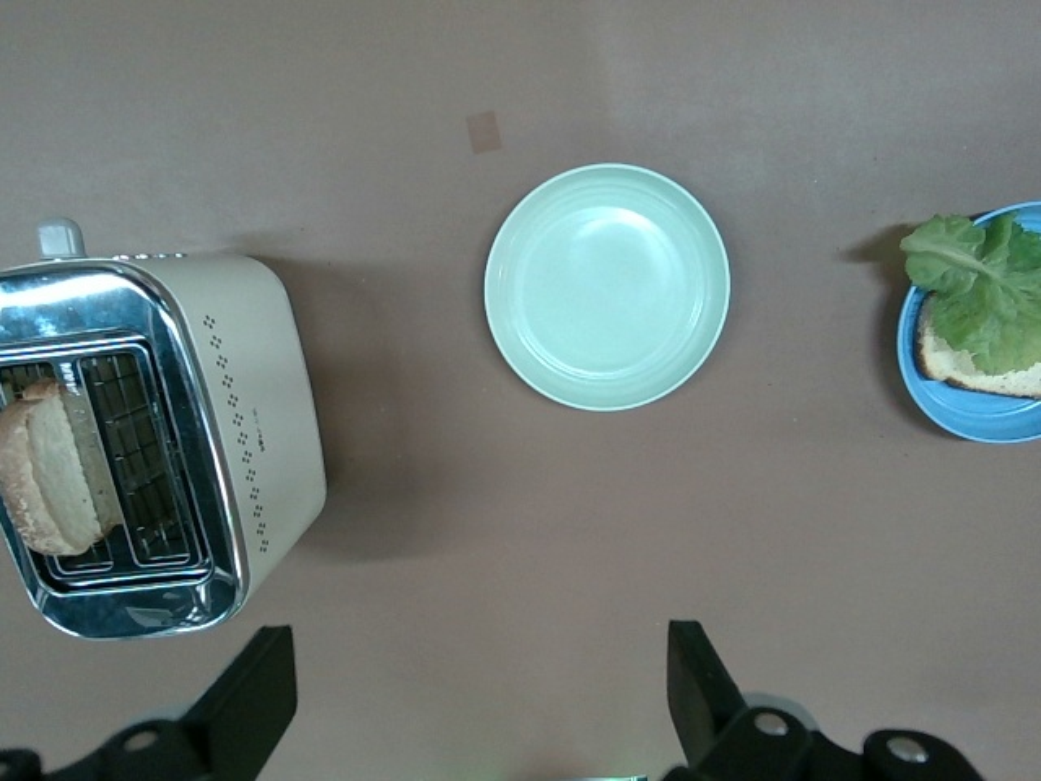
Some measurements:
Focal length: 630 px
Operator: What's the camera depth reading for the blue plate @ (993, 418)? Answer in centimeters. Digits only.
Robot: 53.9
Operator: Confirm or deny: the pale mint-green plate @ (609, 272) is wider than 40 cm. Return a boolean.
Robot: false
Operator: At what distance from the camera does the bread slice @ (52, 503) appear? Answer in centimeters. Digits only.
Robot: 35.7
